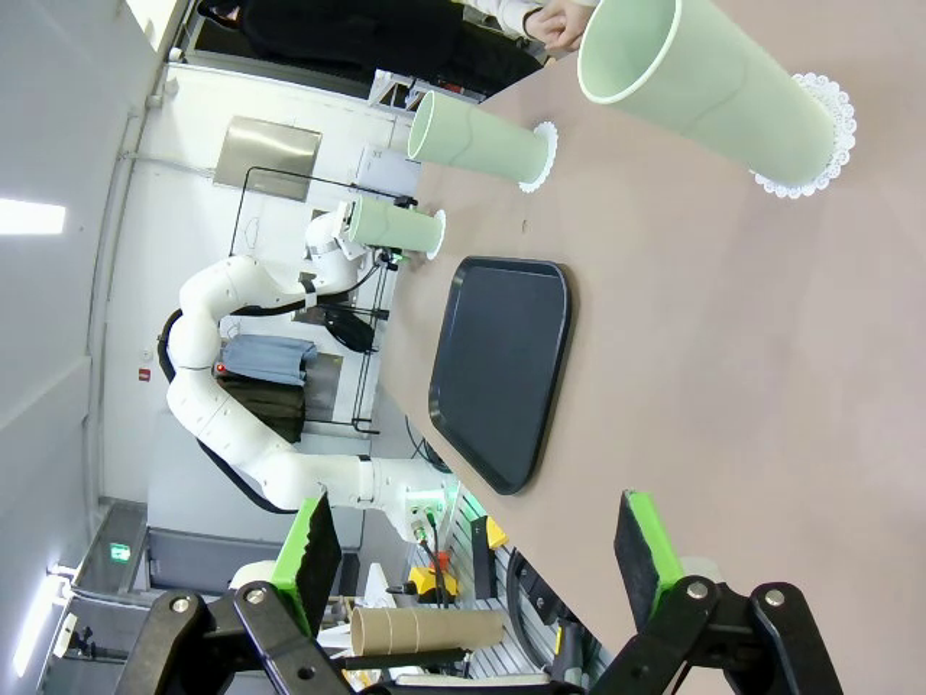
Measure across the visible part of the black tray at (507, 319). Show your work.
Actual size ≈ 26.4 cm
Opposite edges: (476, 468), (519, 260)
Apparent size = sqrt((519 - 476)^2 + (468 - 260)^2) = 212 px
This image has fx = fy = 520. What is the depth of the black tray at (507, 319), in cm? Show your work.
Depth = focal length * actual size / apparent size = 520 * 26.4 / 212 = 64.8 cm
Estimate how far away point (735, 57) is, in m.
0.203
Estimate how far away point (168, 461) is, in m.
4.041
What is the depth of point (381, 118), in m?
4.123
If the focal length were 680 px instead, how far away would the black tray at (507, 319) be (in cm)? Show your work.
Depth = focal length * actual size / apparent size = 680 * 26.4 / 212 = 84.7 cm
